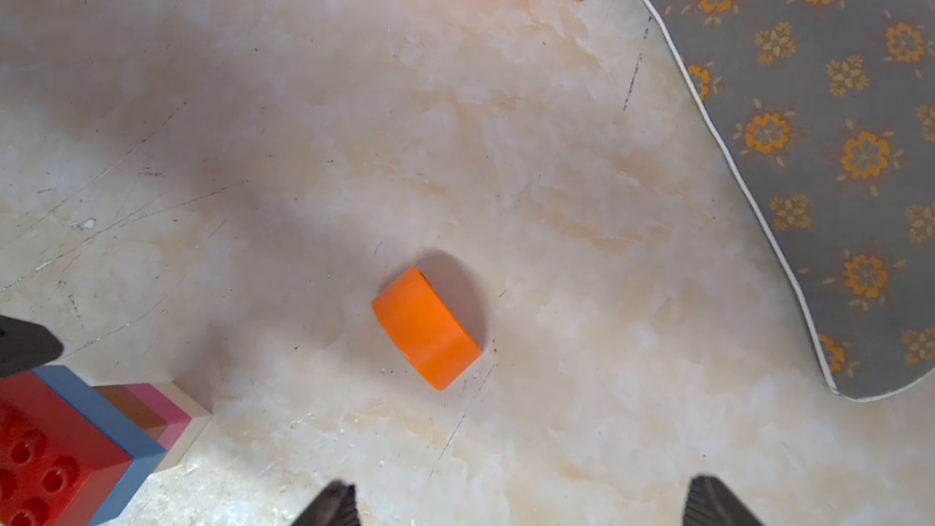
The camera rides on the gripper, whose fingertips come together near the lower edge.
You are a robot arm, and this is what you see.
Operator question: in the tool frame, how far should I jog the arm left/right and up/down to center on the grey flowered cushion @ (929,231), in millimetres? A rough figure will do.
Right 220 millimetres, then down 24 millimetres

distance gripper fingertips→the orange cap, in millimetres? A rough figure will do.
About 170 millimetres

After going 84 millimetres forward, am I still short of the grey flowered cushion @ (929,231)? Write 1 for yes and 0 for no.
1

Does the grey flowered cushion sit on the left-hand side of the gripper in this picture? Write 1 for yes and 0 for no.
0

